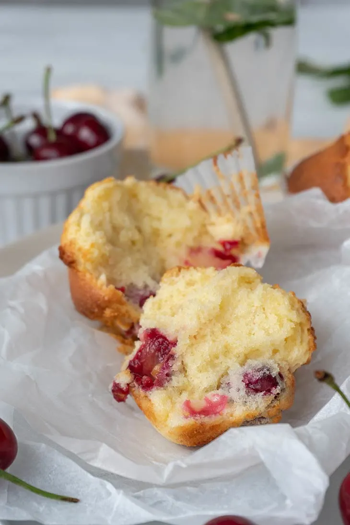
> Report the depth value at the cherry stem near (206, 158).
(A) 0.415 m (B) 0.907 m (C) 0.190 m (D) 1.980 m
(A)
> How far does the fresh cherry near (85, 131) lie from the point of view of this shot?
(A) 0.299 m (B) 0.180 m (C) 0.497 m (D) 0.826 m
(C)
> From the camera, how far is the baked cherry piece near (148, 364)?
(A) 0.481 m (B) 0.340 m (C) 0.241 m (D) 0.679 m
(B)
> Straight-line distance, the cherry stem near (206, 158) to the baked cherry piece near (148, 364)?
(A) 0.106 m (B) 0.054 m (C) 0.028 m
(A)
